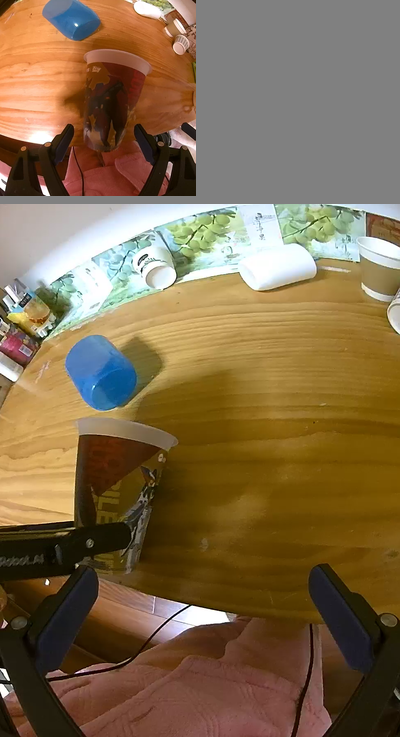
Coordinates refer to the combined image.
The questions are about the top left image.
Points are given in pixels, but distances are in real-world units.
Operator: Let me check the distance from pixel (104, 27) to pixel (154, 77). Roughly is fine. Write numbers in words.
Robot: one hundred sixty-seven millimetres
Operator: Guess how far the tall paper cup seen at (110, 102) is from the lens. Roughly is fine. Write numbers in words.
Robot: eighty-seven millimetres
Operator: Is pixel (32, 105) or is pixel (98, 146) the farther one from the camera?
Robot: pixel (32, 105)
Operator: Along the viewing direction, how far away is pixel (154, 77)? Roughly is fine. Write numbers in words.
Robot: one hundred ninety-four millimetres
